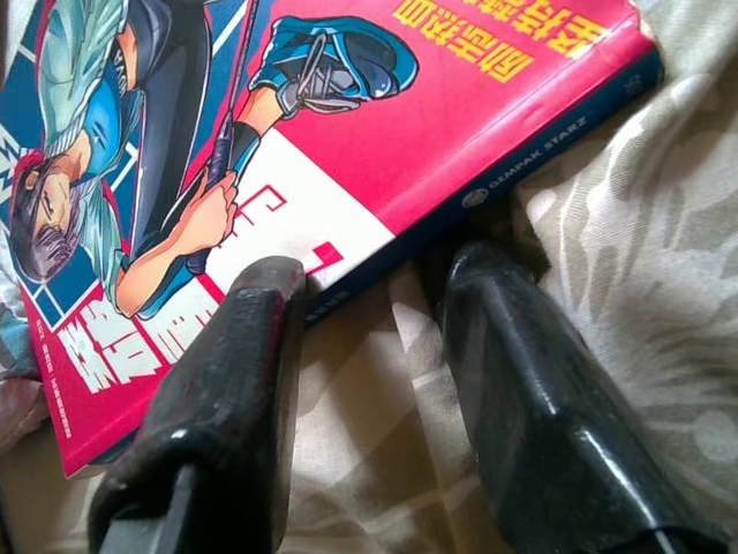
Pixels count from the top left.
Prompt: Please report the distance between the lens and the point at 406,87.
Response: around 0.093 meters

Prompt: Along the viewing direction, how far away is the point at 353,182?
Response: around 0.097 meters

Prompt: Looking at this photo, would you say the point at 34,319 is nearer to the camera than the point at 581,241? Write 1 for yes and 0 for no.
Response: 0

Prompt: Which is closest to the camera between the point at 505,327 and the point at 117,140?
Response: the point at 505,327

